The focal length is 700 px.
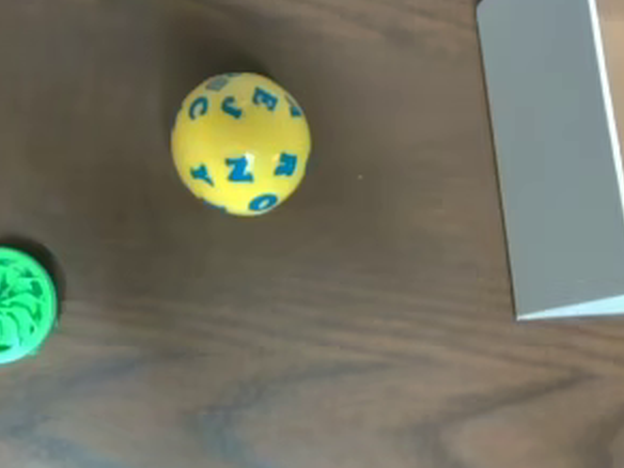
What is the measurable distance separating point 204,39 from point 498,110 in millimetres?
167

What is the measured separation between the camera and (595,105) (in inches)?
11.98

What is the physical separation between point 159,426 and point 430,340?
0.478 feet

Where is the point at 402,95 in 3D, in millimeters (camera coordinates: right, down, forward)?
(50, -78, 396)

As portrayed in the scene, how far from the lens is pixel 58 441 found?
314 mm

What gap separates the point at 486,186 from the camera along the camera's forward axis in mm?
396

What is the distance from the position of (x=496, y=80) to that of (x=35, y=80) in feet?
0.81

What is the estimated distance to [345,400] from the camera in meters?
0.35

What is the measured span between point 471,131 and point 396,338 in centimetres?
12.8

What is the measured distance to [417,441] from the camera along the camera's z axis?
1.163 feet

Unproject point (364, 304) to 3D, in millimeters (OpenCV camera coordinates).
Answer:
(27, 37, 363)

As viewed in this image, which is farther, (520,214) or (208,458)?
(520,214)

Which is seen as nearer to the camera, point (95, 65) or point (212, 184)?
point (212, 184)

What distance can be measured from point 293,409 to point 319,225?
0.10 meters

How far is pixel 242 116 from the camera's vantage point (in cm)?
30.1

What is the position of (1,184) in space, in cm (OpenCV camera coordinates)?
(-15.3, -2.4, 33.3)

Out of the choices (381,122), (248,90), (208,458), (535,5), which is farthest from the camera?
(381,122)

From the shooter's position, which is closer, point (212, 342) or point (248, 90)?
point (248, 90)

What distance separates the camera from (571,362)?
1.261ft

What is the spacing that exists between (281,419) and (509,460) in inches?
4.86

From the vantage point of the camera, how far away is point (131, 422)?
12.73 inches

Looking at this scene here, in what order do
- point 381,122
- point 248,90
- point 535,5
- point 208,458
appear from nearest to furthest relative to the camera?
point 248,90, point 208,458, point 535,5, point 381,122

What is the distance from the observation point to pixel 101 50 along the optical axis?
0.36 metres
